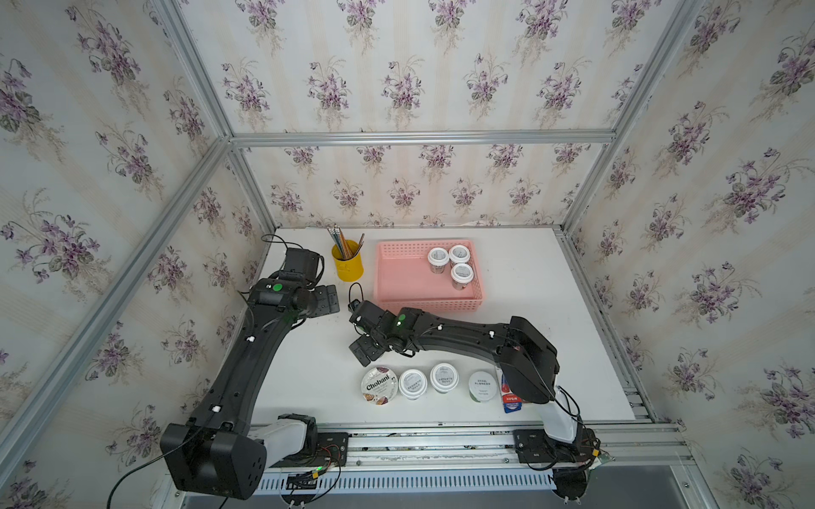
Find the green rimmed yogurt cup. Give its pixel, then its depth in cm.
(481, 386), 78.9 cm
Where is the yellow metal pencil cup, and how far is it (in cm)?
(351, 268), 100.2 cm
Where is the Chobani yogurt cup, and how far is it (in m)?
(379, 385), 0.799 m
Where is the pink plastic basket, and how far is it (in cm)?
(404, 278), 110.3 cm
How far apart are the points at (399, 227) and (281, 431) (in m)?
0.839
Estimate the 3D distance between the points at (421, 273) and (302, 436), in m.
0.610
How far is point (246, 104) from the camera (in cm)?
89.3
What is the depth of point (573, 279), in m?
1.083
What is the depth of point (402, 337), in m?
0.597
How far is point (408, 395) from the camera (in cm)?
76.7
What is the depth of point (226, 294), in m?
0.978
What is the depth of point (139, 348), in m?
0.663
